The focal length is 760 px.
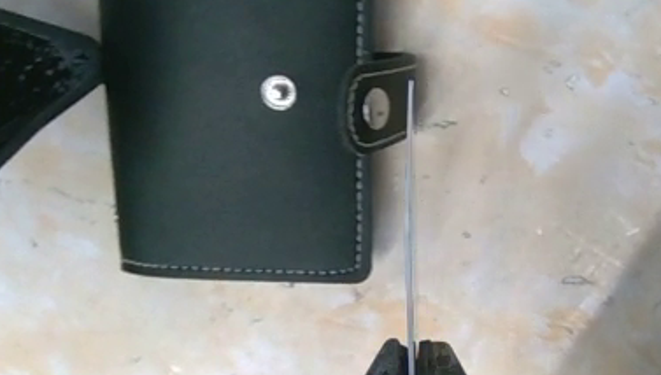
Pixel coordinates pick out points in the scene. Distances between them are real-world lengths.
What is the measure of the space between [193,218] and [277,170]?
1.10 inches

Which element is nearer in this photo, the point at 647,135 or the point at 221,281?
the point at 647,135

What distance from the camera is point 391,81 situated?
19.0 cm

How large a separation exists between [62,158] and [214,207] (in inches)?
2.32

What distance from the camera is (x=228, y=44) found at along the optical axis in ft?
0.685

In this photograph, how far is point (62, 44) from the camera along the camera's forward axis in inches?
8.46

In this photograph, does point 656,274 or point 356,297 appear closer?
point 656,274

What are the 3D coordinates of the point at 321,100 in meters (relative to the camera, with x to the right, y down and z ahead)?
(-0.002, -0.023, 0.207)

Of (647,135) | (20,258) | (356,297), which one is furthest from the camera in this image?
(20,258)

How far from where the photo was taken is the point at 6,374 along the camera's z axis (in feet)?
0.866

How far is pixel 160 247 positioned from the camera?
223 millimetres

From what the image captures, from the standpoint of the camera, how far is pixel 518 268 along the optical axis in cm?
22.3

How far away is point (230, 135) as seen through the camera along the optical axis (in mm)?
213

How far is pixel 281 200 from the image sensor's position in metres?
0.213

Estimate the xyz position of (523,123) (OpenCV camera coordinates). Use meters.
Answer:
(0.056, -0.018, 0.215)

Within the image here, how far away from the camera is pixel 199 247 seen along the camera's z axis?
0.721 ft

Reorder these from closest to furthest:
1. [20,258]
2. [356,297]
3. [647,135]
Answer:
[647,135]
[356,297]
[20,258]

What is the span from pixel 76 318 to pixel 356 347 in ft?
0.299

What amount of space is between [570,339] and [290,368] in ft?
0.293

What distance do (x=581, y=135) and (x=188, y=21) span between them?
0.368ft

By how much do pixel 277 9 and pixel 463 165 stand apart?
0.067 meters

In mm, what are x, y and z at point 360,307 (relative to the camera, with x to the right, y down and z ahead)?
(10, 37, 235)

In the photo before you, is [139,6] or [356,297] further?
[356,297]
